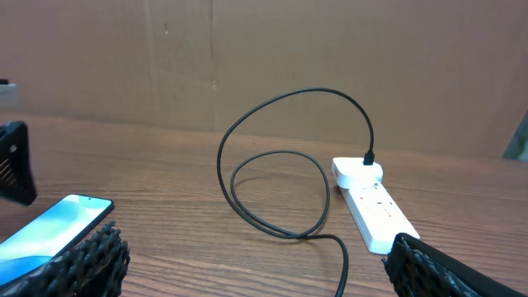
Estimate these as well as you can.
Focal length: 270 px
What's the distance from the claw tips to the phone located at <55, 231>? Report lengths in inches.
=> approx. 13.6 inches
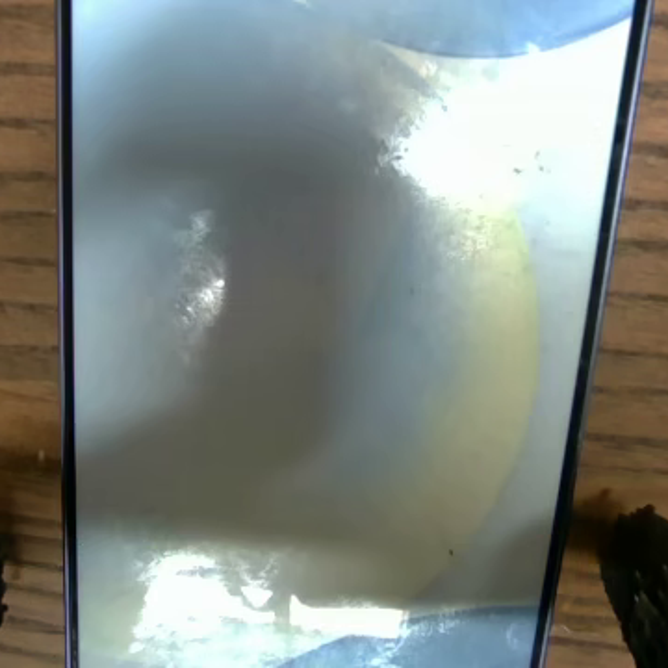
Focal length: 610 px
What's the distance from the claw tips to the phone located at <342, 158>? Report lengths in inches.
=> approx. 2.4 inches
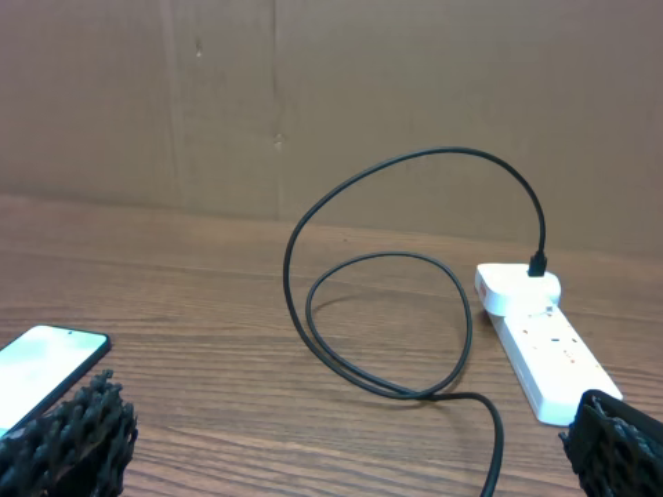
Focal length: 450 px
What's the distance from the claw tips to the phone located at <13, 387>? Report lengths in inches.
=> approx. 13.6 inches
